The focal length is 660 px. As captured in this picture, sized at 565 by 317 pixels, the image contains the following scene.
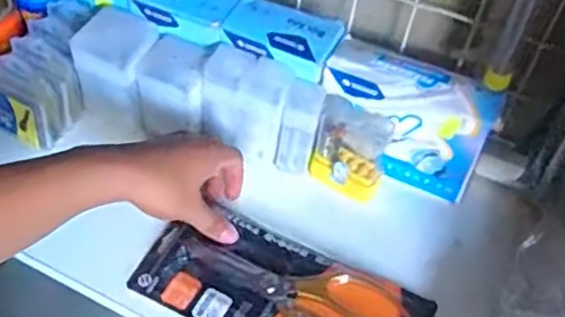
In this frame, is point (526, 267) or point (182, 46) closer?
point (526, 267)

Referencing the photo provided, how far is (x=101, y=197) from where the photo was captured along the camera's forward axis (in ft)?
1.496

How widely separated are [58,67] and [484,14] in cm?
37.4

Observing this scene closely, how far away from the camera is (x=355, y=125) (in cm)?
56.9

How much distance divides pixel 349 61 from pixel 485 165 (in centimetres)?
15.6

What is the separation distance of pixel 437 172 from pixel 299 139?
0.403ft

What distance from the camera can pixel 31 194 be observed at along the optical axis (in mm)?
409

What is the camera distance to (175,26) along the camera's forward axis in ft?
1.970

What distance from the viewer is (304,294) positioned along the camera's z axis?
0.528 m

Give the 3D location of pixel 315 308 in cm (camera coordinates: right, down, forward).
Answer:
(2.6, 12.1, 52.1)

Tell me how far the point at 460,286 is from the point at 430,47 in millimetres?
218

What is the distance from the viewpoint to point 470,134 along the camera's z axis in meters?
0.540

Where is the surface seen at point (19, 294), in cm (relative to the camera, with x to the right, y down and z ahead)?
(-34.5, 17.8, 82.4)

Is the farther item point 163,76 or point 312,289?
point 163,76

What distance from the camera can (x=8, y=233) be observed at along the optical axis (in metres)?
0.399

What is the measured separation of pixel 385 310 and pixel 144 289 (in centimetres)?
19.7

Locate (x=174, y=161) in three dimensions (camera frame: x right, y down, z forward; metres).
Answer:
(-0.081, 0.004, 0.488)

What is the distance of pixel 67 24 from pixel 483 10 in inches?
14.91

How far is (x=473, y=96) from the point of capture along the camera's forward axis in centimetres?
55.7

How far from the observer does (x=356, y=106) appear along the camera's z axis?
57.4 centimetres
